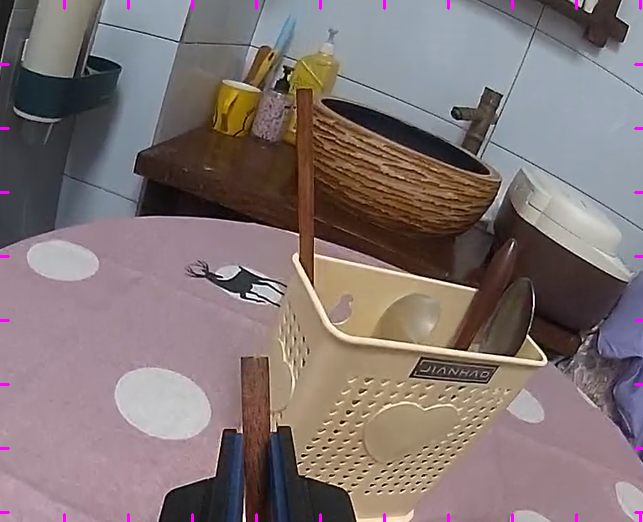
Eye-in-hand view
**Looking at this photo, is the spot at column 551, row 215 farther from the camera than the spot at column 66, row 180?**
no

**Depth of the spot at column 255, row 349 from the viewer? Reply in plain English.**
From where the picture was taken, the spot at column 255, row 349 is about 17.1 inches away.

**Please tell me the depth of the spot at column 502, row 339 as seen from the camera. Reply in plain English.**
Along the camera's viewing axis, the spot at column 502, row 339 is 11.6 inches out.

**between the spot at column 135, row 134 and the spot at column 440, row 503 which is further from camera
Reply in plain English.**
Between the spot at column 135, row 134 and the spot at column 440, row 503, the one lying at greater depth is the spot at column 135, row 134.

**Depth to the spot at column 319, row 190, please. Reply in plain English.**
Along the camera's viewing axis, the spot at column 319, row 190 is 34.0 inches out.

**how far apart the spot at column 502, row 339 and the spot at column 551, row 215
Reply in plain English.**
Measured point to point, the spot at column 502, row 339 and the spot at column 551, row 215 are 19.7 inches apart.

